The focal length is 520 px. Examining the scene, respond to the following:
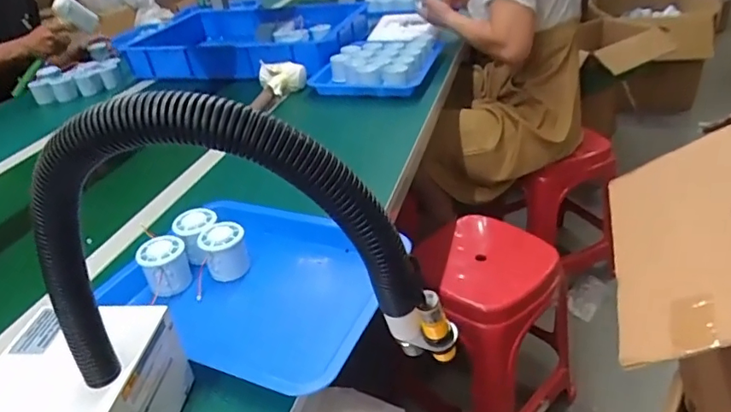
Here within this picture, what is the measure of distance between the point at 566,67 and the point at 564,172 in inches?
10.55

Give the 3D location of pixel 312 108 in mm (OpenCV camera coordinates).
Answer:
(-125, -233, 1250)

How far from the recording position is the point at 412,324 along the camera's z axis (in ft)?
1.22

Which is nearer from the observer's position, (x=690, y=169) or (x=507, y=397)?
(x=690, y=169)

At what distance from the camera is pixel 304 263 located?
693 mm

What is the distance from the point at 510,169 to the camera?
1.33 meters

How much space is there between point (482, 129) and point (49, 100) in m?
1.12

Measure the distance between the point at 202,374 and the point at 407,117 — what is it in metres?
0.87

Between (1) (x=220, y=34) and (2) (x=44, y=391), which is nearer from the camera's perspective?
(2) (x=44, y=391)

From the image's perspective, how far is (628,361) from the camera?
0.54m

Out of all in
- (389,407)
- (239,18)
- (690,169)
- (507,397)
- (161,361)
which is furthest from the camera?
(239,18)

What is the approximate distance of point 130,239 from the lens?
0.65 meters

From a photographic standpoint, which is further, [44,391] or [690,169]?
[690,169]

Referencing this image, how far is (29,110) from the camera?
54.22 inches

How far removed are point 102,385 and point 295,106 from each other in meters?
0.90

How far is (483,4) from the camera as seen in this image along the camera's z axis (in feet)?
3.92

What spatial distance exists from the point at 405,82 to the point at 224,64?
0.52 m

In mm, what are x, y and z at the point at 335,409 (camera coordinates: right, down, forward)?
(-39, 263, 679)

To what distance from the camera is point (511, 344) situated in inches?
39.75

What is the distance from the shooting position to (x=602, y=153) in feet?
4.94

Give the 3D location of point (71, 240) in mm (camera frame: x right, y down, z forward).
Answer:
(-196, 23, 350)

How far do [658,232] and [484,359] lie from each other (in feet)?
1.64

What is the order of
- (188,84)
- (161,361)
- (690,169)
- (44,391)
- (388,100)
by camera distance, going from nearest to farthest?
(44,391) → (161,361) → (690,169) → (388,100) → (188,84)
